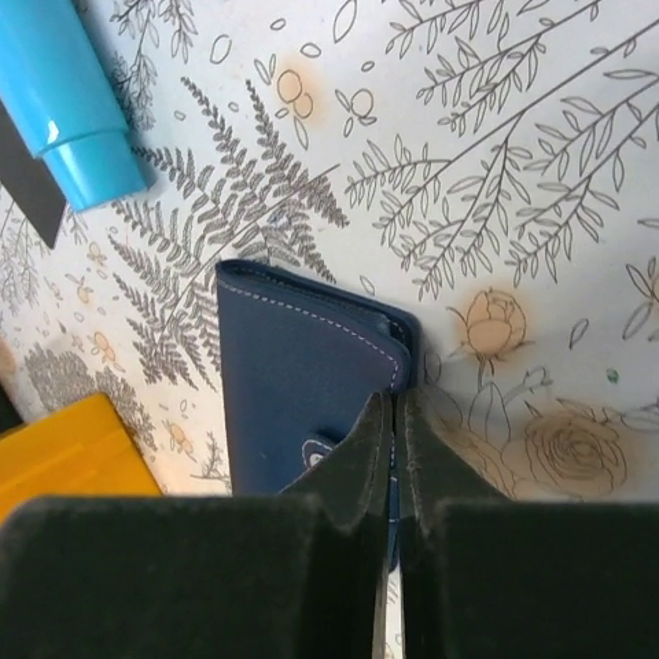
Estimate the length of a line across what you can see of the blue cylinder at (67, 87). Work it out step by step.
Real size ≈ 3.1 cm
Edges: (10, 114), (102, 71)
Apparent size = √((102 − 10)² + (114 − 71)²) = 102 px
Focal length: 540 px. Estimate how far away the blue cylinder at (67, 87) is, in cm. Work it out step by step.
Depth = focal length × real size / apparent size = 540 × 3.1 / 102 = 16.4 cm
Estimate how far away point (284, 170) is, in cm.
15.6
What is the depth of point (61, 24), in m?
0.163
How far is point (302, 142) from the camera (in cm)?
14.8
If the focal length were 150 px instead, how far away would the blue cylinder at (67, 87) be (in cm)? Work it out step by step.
Depth = focal length × real size / apparent size = 150 × 3.1 / 102 = 4.6 cm
